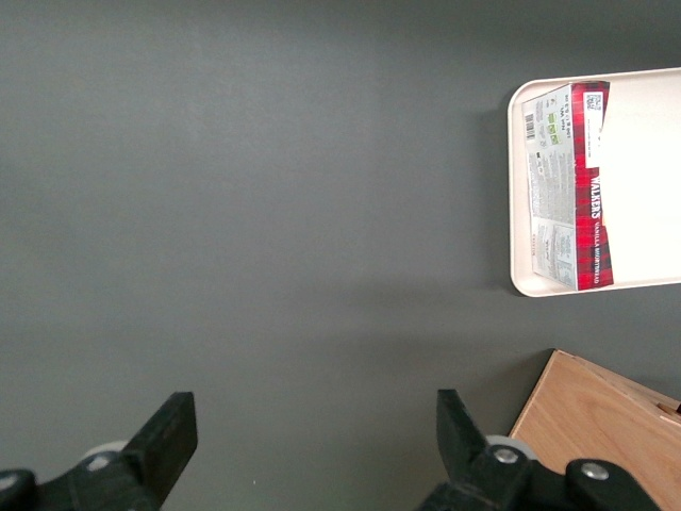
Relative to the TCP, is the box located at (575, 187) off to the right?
yes

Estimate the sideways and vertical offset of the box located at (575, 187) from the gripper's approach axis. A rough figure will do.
right 10 inches and up 3 inches

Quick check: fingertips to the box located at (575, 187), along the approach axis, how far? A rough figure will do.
11 inches

